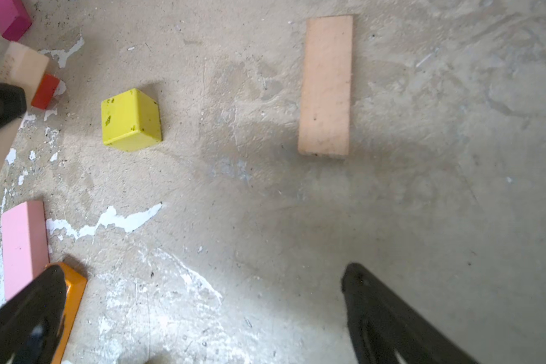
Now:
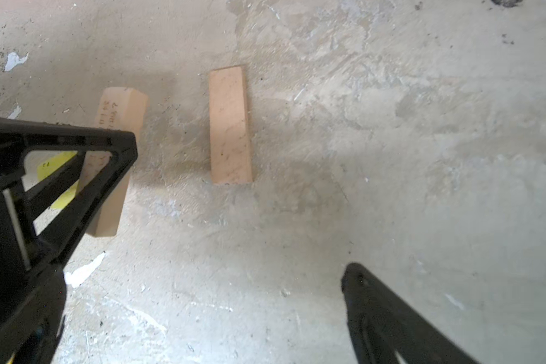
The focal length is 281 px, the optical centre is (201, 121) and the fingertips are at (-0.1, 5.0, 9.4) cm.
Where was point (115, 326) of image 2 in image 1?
[166, 280]
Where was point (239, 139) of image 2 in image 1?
[339, 105]
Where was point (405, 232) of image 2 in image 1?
out of view
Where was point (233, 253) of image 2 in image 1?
[311, 233]
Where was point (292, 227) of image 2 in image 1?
[392, 218]
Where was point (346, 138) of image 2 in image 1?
[486, 123]
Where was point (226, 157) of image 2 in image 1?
[320, 123]
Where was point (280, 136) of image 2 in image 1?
[390, 109]
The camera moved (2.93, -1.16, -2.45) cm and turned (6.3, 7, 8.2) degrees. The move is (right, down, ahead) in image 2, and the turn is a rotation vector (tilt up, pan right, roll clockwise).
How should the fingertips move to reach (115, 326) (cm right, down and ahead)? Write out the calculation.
Same point in image 1: (166, 280)
Lens distortion: small
With the camera's turn undone = (166, 280) rotated by (-6.3, -7, -8.2) degrees = (154, 334)
Shift in x = 154 - 115 = 39 px
Pixels from centre = 154 - 201 = -47 px
Depth = (focal length * move right - pixels from centre * move ahead) / shift = (281 * 2.93 - (-47) * (-2.45)) / 39 = (823.33 - 115.15) / 39 = 708.18 / 39 = 18.2 cm
Right of the camera: about -5.6 cm
Down from the camera: about 12.4 cm
From the fingertips = (right, down, depth) - fingertips = (-5.6, 12.4, 18.2) - (-0.1, 5.0, 9.4) = (-5.5, 7.4, 8.8) cm
Would closing now pinch that exact spot? no
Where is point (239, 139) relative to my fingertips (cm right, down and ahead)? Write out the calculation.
Same point in image 1: (339, 105)
Lens distortion: small
With the camera's turn undone = (339, 105) rotated by (-6.3, -7, -8.2) degrees = (297, 120)
Shift in x = 297 - 239 = 58 px
Pixels from centre = 297 - 201 = 96 px
Depth = (focal length * move right - pixels from centre * move ahead) / shift = (281 * 2.93 - 96 * (-2.45)) / 58 = (823.33 - (-235.2)) / 58 = 1058.53 / 58 = 18.3 cm
Right of the camera = (x - centre x) * depth / focal length = (239 - 201) * 18.3 / 281 = 2.5 cm
Down from the camera = (y - centre y) * depth / focal length = (139 - 121) * 18.3 / 281 = 1.2 cm
From the fingertips = (right, down, depth) - fingertips = (2.5, 1.2, 18.3) - (-0.1, 5.0, 9.4) = (2.6, -3.8, 8.9) cm
Would closing now pinch that exact spot? no
